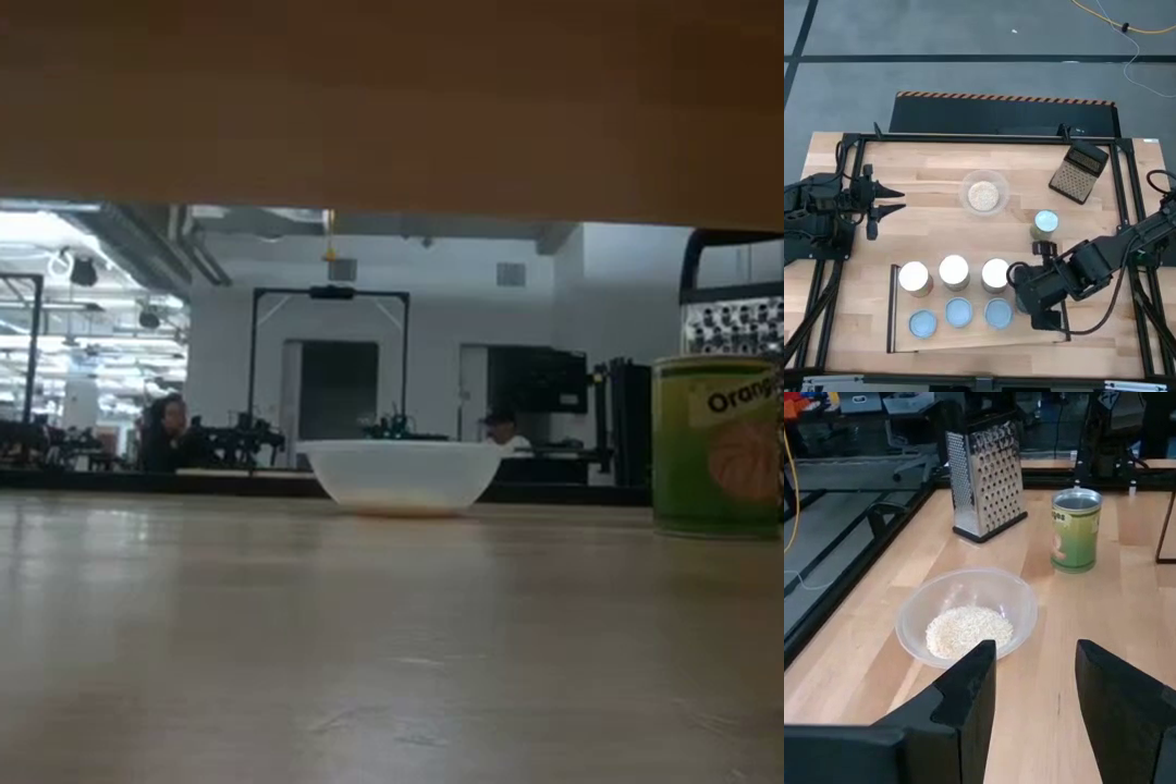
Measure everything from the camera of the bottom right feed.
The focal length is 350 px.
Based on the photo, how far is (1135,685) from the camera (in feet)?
0.236

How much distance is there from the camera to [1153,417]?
87.1 centimetres

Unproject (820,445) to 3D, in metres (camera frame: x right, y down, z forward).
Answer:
(-1.621, -1.446, 3.687)

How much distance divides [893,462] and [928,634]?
11.669ft

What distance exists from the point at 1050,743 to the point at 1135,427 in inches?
22.09

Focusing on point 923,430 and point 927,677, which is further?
point 923,430

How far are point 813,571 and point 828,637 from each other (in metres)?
1.975

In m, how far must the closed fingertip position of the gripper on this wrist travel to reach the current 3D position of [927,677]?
0.298

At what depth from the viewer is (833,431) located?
11.859ft

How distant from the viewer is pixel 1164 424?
87.4 cm

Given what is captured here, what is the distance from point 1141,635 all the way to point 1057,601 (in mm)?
112

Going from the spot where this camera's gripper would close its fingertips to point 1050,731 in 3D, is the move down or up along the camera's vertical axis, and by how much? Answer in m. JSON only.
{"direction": "down", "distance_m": 0.112}

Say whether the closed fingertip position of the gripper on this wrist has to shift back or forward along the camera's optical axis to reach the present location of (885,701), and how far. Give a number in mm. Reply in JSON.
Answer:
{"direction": "forward", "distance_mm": 261}

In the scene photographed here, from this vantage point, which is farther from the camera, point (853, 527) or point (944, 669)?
point (853, 527)

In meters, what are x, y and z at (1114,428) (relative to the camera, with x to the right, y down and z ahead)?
(0.236, -0.280, 0.604)

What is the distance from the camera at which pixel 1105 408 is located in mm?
609

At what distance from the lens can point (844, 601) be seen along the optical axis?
51.3 cm

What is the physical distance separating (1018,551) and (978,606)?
0.153 meters

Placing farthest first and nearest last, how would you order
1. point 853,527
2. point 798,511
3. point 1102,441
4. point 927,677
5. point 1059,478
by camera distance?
point 798,511
point 853,527
point 1059,478
point 1102,441
point 927,677

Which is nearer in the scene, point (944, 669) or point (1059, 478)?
point (944, 669)

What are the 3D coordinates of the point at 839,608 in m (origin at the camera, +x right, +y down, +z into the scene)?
(-0.195, 0.028, 0.503)

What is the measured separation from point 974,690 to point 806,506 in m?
3.374

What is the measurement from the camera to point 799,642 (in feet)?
1.458

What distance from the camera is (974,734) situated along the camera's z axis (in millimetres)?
69

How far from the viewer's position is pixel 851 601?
1.677 feet

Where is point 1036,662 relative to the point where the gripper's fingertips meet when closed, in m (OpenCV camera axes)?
(0.046, 0.062, 0.275)

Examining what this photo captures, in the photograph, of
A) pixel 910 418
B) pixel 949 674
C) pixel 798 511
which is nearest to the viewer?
pixel 949 674
